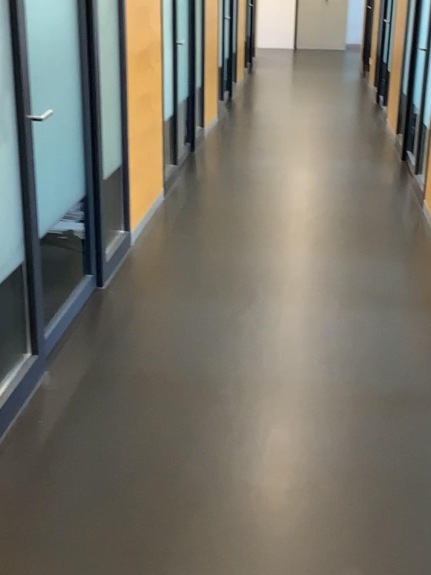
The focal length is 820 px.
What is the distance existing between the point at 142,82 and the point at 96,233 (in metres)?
1.29

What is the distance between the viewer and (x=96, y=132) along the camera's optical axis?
3931mm

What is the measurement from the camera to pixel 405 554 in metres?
2.34

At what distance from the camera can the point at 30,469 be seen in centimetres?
270

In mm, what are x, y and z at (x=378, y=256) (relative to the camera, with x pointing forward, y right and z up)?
(4579, 914, 173)

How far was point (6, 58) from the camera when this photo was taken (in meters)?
2.76

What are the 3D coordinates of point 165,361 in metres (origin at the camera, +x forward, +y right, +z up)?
(3.41, -0.20, -0.30)

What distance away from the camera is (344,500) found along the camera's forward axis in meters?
2.57

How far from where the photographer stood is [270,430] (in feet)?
9.62

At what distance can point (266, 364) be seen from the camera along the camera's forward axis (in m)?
3.38

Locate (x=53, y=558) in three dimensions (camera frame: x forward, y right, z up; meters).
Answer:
(2.31, -0.44, -0.73)

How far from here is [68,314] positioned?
12.4 ft

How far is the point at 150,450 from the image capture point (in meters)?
2.81
